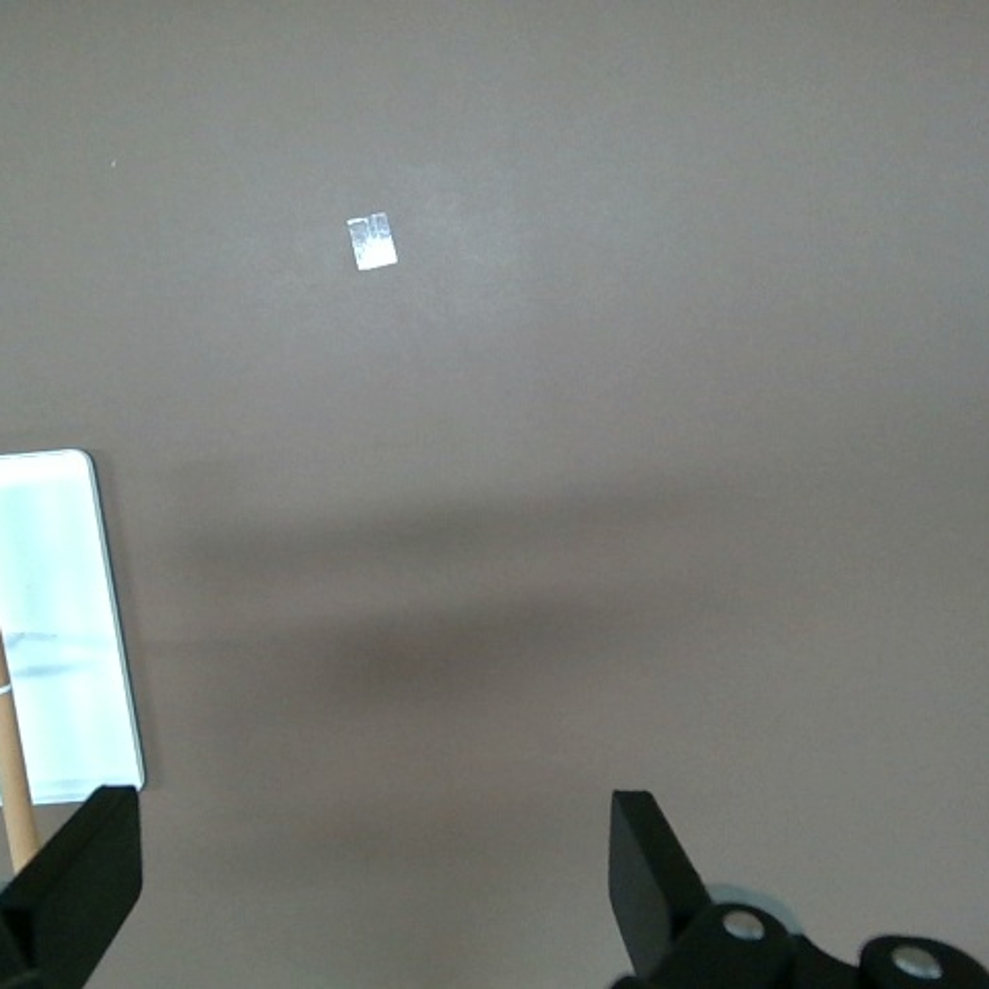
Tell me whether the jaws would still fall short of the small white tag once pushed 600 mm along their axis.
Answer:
nope
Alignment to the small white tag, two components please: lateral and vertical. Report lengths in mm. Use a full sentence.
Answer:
The lateral and vertical move bringing the gripper in line with the small white tag is 26 mm to the left and 198 mm up.
